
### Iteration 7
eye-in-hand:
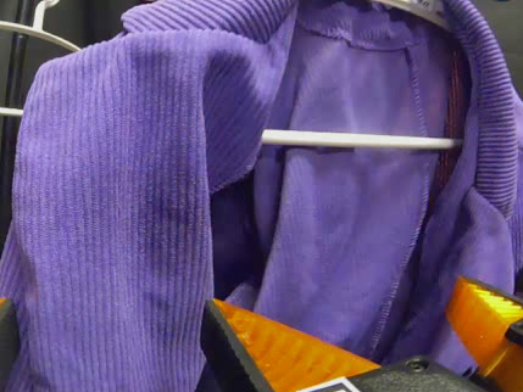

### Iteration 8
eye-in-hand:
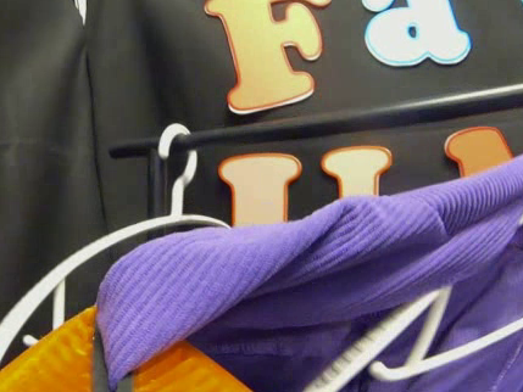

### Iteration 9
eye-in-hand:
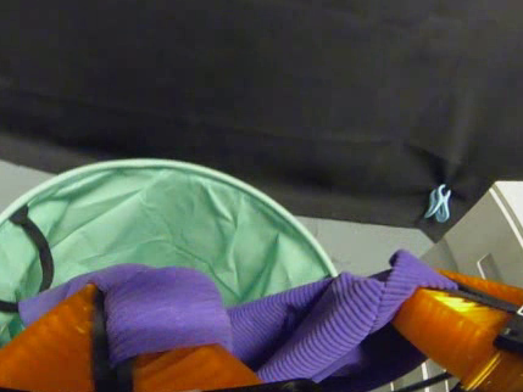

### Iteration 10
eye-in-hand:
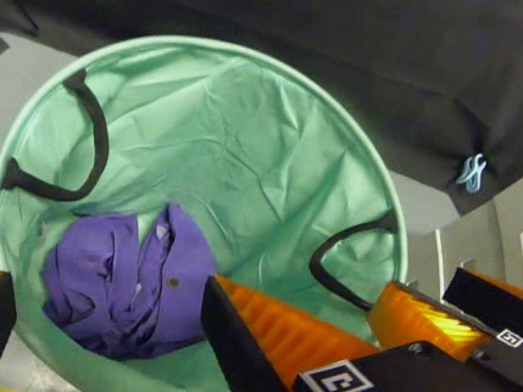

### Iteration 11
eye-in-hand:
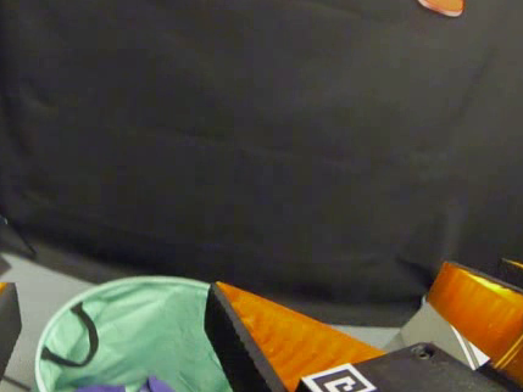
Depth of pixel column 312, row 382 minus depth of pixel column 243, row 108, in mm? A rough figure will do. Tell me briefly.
-749 millimeters, approximately.

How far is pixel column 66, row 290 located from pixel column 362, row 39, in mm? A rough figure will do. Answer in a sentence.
My estimate is 1070 millimeters.

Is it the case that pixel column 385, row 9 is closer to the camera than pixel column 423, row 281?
Yes.

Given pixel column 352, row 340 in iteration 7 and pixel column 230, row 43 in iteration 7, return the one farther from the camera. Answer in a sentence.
That's pixel column 352, row 340 in iteration 7.

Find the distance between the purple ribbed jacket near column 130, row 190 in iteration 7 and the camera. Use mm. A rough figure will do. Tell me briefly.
Roughly 141 millimeters.

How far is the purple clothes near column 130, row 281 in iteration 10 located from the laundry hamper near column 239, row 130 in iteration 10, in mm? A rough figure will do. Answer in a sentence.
That's roughly 280 millimeters.

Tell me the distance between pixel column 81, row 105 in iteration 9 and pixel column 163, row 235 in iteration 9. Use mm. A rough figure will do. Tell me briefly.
Around 459 millimeters, point to point.

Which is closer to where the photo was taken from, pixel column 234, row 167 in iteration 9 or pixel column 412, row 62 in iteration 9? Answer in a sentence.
Pixel column 412, row 62 in iteration 9 sits closer.

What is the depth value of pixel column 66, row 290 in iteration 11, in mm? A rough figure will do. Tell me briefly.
1009 millimeters, roughly.

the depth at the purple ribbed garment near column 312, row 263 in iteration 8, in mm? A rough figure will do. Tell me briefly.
133 millimeters, roughly.

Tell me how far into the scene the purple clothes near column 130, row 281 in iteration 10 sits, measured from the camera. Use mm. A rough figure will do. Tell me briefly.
About 516 millimeters from the camera.

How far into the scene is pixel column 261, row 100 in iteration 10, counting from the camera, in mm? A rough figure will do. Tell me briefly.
Approximately 436 millimeters.

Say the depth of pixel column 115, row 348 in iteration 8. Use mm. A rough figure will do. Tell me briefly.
100 millimeters from the camera.

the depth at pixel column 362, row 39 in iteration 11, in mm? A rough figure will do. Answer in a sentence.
The depth is 776 millimeters.

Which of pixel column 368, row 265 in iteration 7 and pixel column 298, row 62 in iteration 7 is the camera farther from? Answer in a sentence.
Pixel column 368, row 265 in iteration 7 is deeper.

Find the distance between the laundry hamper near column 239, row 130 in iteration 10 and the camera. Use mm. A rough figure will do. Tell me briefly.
Around 477 millimeters.

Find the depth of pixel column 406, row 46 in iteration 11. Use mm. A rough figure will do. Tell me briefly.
Maybe 781 millimeters.

